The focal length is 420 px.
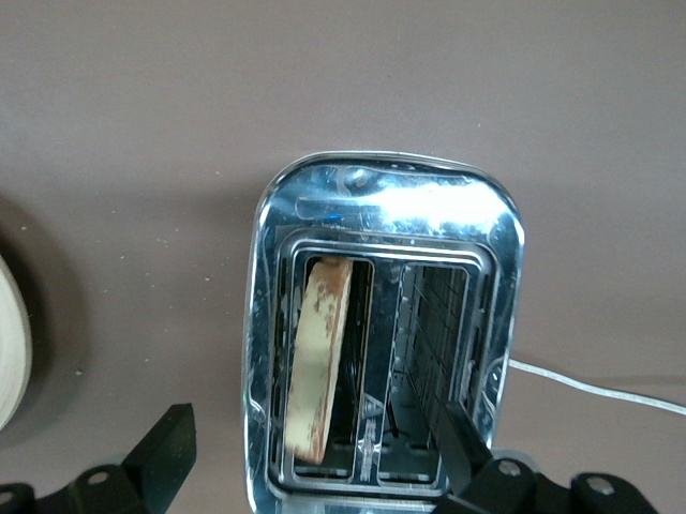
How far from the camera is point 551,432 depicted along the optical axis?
1.448 feet

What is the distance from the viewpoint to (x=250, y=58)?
0.370 m

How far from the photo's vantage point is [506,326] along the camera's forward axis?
0.233 m

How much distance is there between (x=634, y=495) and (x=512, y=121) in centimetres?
35.3

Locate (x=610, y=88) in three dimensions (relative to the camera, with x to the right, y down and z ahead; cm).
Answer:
(24.4, -15.7, 37.8)

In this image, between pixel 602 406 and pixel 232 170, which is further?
pixel 602 406

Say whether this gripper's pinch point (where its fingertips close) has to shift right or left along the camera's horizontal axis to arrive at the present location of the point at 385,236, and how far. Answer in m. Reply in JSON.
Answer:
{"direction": "right", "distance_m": 0.032}

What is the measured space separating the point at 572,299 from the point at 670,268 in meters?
0.101

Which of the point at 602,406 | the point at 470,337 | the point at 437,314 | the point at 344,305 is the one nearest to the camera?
the point at 344,305

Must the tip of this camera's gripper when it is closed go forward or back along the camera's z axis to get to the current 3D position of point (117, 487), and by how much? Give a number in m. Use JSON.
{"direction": "back", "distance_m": 0.065}

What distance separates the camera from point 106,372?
0.424 meters

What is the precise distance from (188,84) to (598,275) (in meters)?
0.434

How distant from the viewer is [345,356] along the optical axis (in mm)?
259

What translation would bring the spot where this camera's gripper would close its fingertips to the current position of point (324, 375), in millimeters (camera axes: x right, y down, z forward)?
(1, -5, 31)

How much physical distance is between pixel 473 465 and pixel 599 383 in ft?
1.317

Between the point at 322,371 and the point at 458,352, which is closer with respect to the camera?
the point at 322,371

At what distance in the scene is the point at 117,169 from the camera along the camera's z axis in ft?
1.270

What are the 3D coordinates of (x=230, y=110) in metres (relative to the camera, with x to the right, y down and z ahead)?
(-0.105, -0.136, 0.379)

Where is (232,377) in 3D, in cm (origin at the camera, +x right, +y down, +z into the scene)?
(-11.7, 12.3, 42.7)

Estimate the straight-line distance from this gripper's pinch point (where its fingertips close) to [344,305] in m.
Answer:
0.063

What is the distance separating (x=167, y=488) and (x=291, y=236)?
12.8cm

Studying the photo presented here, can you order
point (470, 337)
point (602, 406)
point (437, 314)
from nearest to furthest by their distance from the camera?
point (470, 337) < point (437, 314) < point (602, 406)

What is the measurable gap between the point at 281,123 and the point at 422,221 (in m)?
0.219

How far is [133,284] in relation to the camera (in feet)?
1.337

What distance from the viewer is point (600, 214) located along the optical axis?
1.310 ft

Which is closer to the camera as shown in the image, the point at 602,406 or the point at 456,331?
the point at 456,331

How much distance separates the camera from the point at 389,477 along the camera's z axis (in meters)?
0.261
